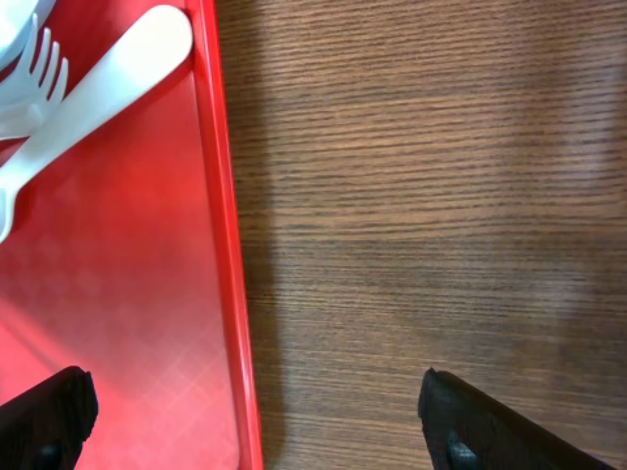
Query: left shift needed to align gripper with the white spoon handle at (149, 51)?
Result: yes
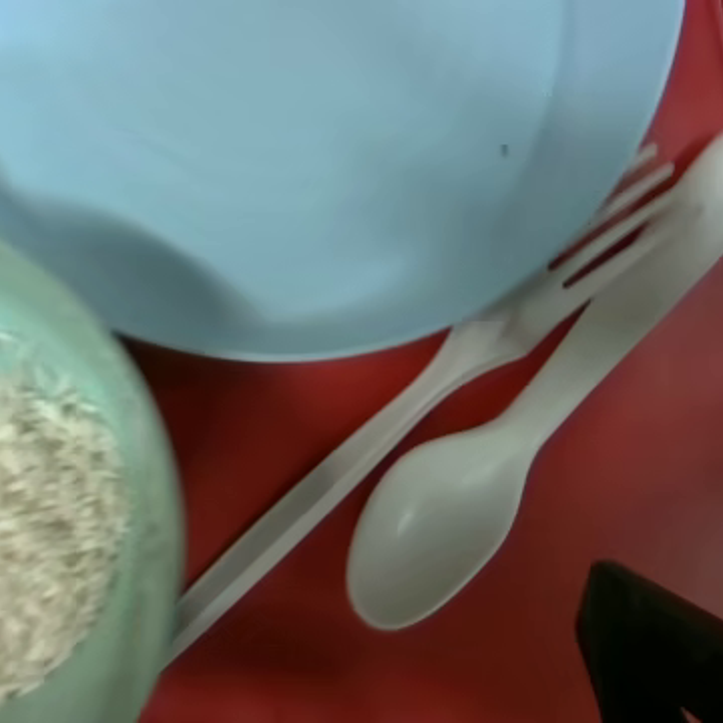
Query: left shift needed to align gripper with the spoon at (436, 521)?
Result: no
